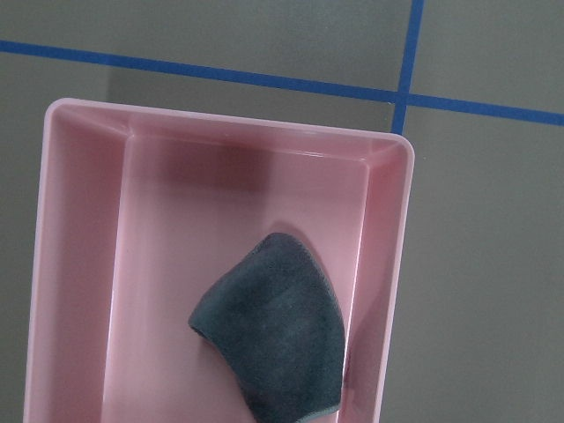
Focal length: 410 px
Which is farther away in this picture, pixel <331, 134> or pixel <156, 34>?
Pixel <156, 34>.
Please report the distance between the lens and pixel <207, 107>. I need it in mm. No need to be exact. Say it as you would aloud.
Three hundred sixty-eight millimetres.
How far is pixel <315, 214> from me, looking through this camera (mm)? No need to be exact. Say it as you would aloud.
Three hundred sixty-eight millimetres.
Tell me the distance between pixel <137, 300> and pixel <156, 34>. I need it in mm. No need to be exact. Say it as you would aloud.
Two hundred forty-four millimetres.
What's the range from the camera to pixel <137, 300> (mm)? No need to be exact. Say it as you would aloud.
Three hundred seventy-nine millimetres.
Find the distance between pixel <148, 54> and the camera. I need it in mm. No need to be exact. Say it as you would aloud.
Three hundred sixty-eight millimetres.
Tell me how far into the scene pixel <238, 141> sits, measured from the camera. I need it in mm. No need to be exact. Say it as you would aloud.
Three hundred fifty millimetres.
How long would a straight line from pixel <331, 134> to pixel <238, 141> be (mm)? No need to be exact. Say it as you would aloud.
One hundred seven millimetres.
